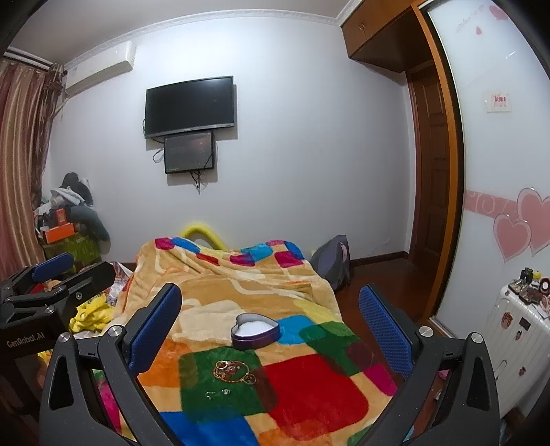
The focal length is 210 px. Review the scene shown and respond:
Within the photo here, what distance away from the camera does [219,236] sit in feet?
5.581

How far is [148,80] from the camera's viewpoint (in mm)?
1284

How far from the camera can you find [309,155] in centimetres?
162.5

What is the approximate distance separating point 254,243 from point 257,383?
1.478m

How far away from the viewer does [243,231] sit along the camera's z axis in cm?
171.4

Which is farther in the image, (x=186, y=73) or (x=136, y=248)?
(x=136, y=248)

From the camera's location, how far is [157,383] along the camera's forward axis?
0.834 feet

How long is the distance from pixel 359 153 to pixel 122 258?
2360 mm

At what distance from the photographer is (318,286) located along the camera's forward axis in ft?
2.353

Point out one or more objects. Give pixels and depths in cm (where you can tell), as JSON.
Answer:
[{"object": "grey bag", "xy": [335, 261], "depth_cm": 154.3}, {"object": "white suitcase", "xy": [516, 329]}]

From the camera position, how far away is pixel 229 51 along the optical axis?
1315mm

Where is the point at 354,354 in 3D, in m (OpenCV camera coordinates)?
(0.170, 0.250, 0.337)

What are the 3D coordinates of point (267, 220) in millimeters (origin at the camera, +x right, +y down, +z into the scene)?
(-3, -56, 1716)

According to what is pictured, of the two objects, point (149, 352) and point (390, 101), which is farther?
point (390, 101)

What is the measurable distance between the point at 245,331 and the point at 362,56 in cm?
221.5

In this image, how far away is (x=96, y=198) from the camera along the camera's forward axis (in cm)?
146.4

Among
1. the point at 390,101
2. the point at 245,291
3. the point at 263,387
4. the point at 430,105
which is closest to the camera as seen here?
the point at 263,387

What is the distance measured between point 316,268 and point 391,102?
1778mm
